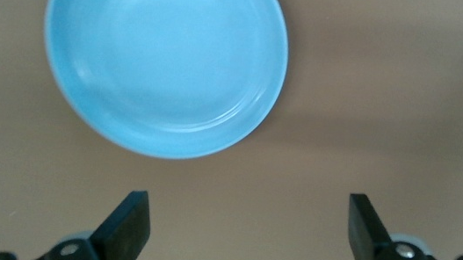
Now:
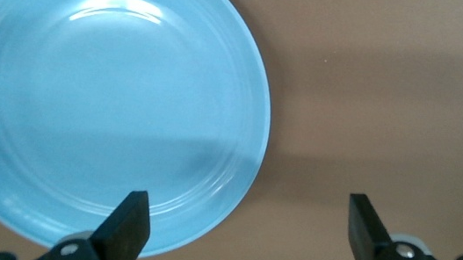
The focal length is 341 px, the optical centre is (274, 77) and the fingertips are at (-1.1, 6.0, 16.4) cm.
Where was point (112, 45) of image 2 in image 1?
[171, 5]
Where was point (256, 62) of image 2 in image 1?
[278, 19]
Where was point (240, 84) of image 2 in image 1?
[265, 37]
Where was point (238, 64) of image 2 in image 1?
[264, 21]
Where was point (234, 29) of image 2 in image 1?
out of view
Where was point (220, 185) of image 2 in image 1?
[246, 110]
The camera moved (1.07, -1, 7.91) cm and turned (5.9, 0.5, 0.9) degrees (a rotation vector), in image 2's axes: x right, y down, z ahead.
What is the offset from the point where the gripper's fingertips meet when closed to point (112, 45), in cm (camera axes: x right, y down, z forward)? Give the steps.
In image 1: (171, 5)
Lens distortion: small
Corrected for the turn = (171, 5) rotated by (-5.9, -0.5, -0.9) degrees = (169, 42)
Parallax in x = 169 - 112 = 57 px
Pixels from centre = 169 - 274 = -105 px
Depth = (focal length * move right - pixels from centre * move ahead) / parallax = (341 * 1.07 - (-105) * 7.91) / 57 = (364.87 - (-830.55)) / 57 = 1195.42 / 57 = 21.0 cm
Right of the camera = (x - centre x) * depth / focal length = (112 - 274) * 21.0 / 341 = -10.0 cm
Down from the camera = (y - centre y) * depth / focal length = (45 - 77) * 21.0 / 341 = -2.0 cm
Offset = (right, down, depth) - fingertips = (-10.0, -2.0, 21.0) - (-1.1, 6.0, 16.4) = (-8.9, -8.0, 4.6) cm
Is that point where the fingertips would close? no
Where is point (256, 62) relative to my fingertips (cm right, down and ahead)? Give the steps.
In image 1: (278, 19)
Lens distortion: small
Corrected for the turn = (278, 19) rotated by (-5.9, -0.5, -0.9) degrees = (274, 55)
Parallax in x = 274 - 256 = 18 px
Pixels from centre = 274 - 274 = 0 px
Depth = (focal length * move right - pixels from centre * move ahead) / parallax = (341 * 1.07 - 0 * 7.91) / 18 = (364.87 - 0) / 18 = 364.87 / 18 = 20.3 cm
Right of the camera = (x - centre x) * depth / focal length = (256 - 274) * 20.3 / 341 = -1.1 cm
Down from the camera = (y - centre y) * depth / focal length = (62 - 77) * 20.3 / 341 = -0.9 cm
Offset = (right, down, depth) - fingertips = (-1.1, -0.9, 20.3) - (-1.1, 6.0, 16.4) = (0.0, -6.9, 3.9) cm
Is that point where the fingertips would close? no
